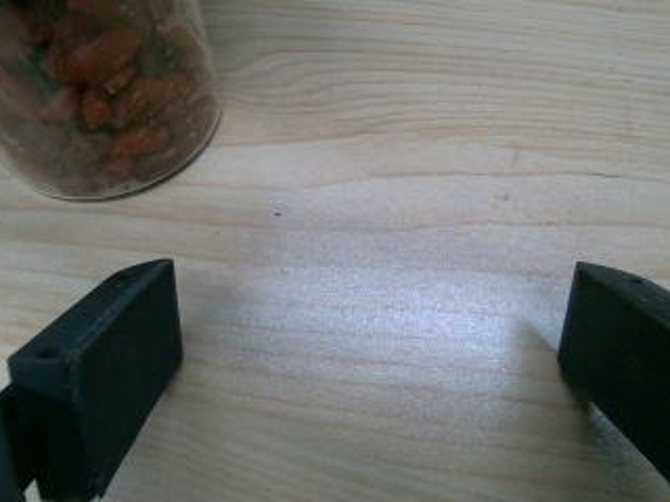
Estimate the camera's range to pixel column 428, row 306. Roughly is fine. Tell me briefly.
Roughly 0.13 m.
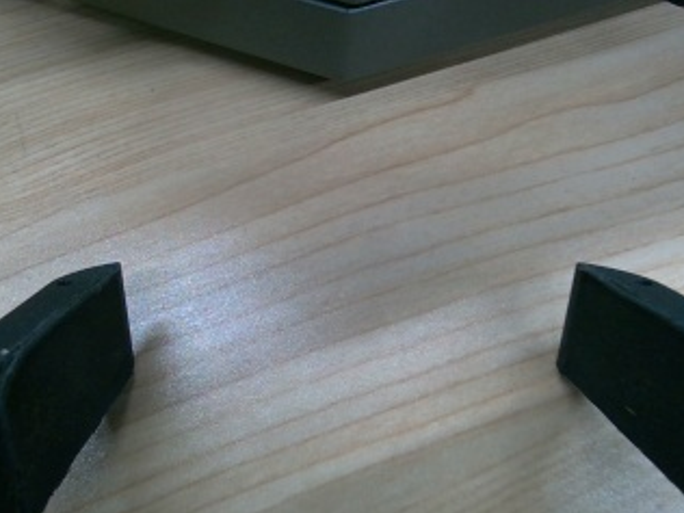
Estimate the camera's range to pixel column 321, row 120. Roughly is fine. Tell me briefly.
Roughly 0.16 m.
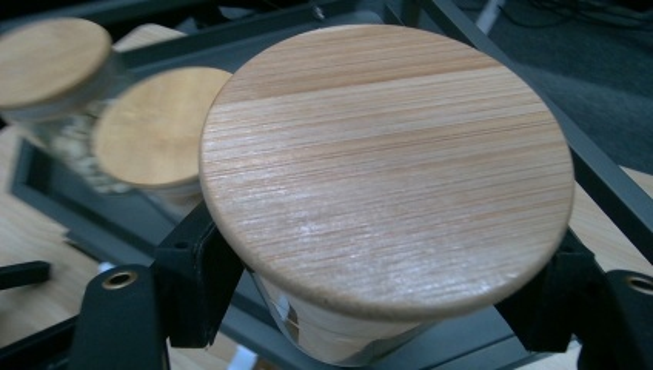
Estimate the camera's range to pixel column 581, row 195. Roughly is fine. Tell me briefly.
Roughly 0.32 m.
